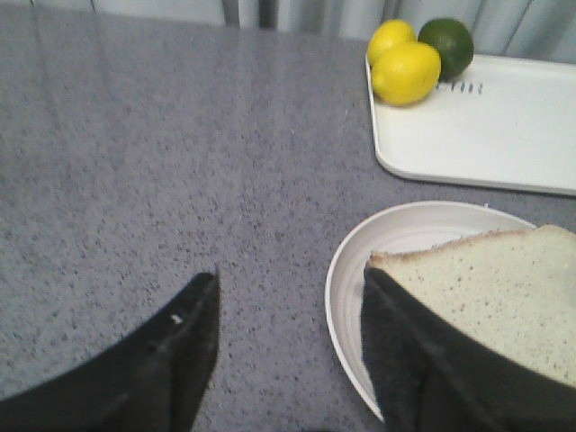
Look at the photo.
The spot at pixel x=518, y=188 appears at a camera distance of 0.396 m.
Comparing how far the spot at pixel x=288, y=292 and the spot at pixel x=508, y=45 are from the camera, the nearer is the spot at pixel x=288, y=292.
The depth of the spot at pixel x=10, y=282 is 0.302 m.
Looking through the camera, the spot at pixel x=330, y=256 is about 0.337 m away.
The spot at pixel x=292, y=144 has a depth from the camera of 0.437 m.
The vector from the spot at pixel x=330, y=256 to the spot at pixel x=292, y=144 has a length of 0.143 m.
